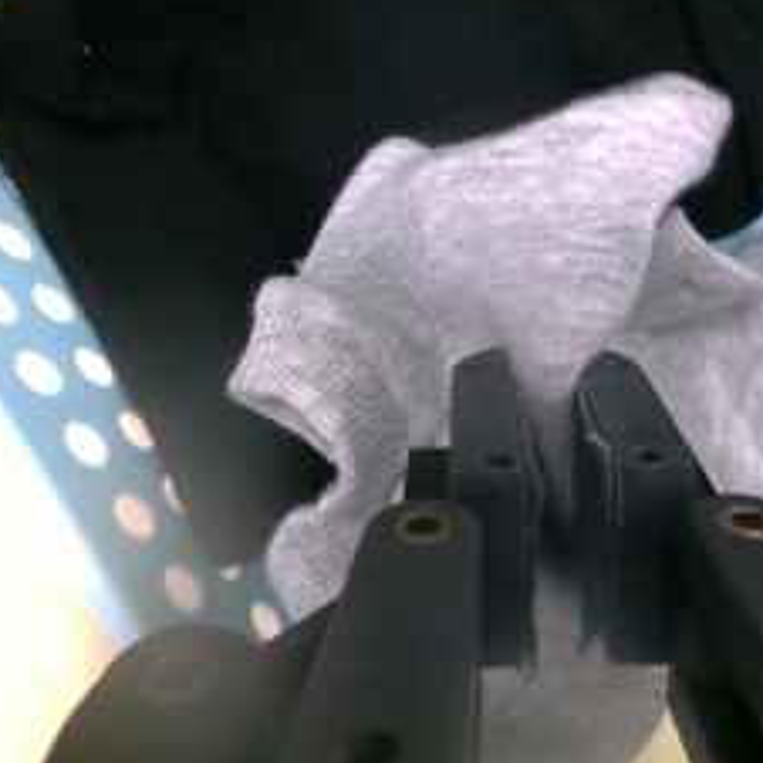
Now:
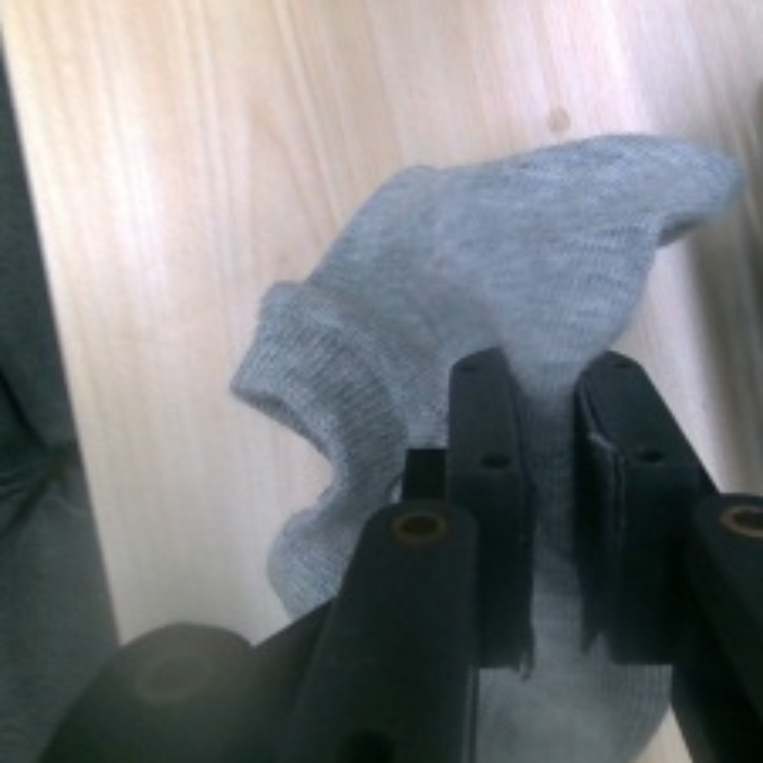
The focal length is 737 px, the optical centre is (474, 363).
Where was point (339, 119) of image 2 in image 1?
out of view
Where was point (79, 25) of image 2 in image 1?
out of view
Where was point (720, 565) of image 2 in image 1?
on the gripper
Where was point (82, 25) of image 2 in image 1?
out of view
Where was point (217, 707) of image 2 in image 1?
on the gripper
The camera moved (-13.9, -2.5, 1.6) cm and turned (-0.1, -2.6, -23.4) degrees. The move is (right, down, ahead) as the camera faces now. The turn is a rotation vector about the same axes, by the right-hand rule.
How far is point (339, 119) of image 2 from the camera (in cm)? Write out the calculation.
In image 1: out of view, so can't triangulate
Estimated depth ≈ 19.7 cm
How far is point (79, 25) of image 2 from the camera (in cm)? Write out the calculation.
In image 1: out of view, so can't triangulate
Estimated depth ≈ 20.5 cm
